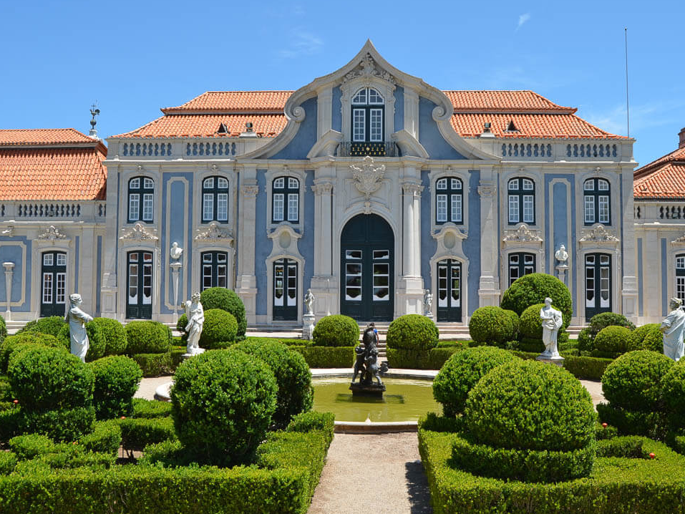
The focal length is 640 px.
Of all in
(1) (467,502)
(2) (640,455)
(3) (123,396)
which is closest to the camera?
(1) (467,502)

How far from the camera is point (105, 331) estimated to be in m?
17.8

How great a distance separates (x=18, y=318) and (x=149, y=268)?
6.49m

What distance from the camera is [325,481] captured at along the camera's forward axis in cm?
912

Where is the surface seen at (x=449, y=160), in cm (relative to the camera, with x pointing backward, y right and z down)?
(-2850, 477, -431)

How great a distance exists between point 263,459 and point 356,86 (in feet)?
76.5

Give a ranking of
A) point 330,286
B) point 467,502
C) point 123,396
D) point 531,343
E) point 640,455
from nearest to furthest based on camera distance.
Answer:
point 467,502
point 640,455
point 123,396
point 531,343
point 330,286

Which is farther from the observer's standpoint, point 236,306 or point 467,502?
point 236,306

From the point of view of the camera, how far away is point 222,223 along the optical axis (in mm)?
28912

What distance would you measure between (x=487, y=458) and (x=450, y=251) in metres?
21.6

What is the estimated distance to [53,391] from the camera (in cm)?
914

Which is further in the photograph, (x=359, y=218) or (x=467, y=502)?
(x=359, y=218)

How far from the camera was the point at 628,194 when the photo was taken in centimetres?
2846

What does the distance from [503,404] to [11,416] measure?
22.9 ft

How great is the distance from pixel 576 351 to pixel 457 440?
14095 mm

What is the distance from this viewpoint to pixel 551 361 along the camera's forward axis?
18.7 meters

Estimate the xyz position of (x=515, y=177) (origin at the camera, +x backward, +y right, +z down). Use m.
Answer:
(-28.81, 7.80, -3.58)

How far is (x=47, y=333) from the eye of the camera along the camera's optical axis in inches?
668

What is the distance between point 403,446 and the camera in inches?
431

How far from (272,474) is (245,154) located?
75.1ft

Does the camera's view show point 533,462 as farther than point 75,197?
No

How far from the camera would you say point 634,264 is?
2828cm

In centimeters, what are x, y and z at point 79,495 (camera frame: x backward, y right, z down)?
(-690, -283, 257)
